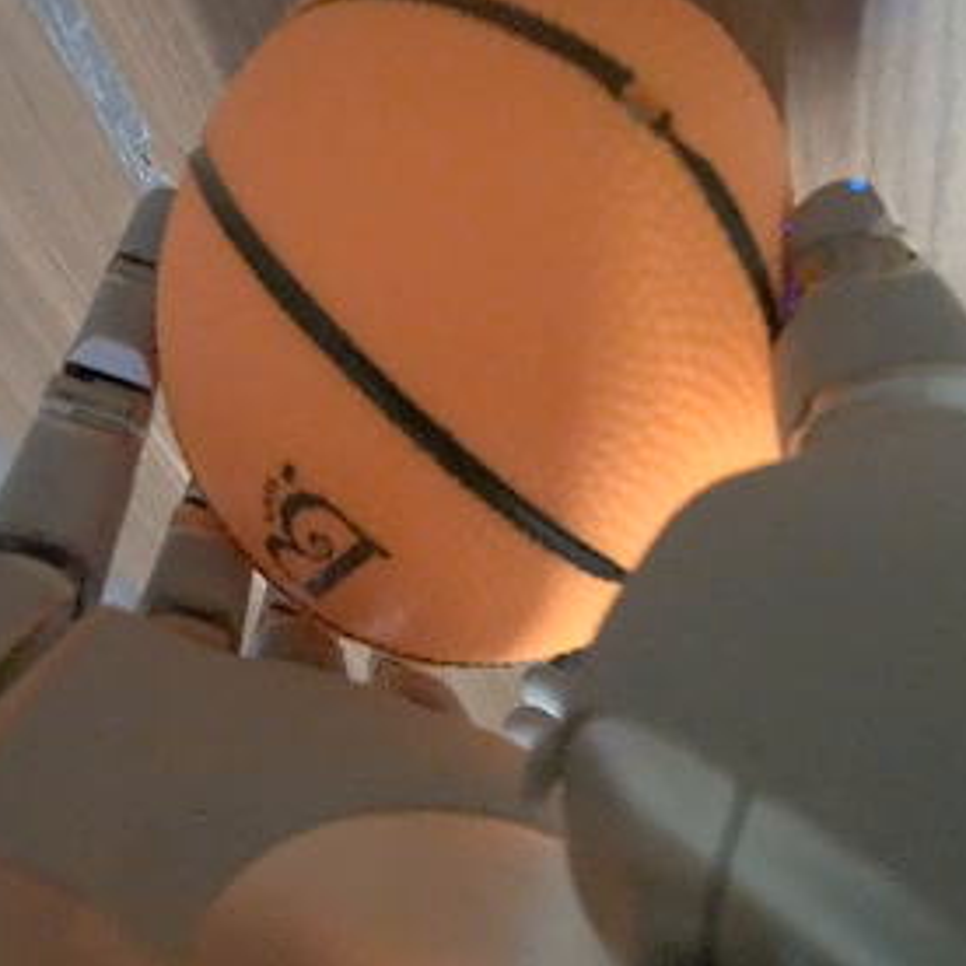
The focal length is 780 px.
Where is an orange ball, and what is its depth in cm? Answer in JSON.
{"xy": [470, 264], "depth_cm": 9.4}
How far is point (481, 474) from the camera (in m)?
0.10
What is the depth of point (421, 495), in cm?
10.1
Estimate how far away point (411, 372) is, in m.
0.10
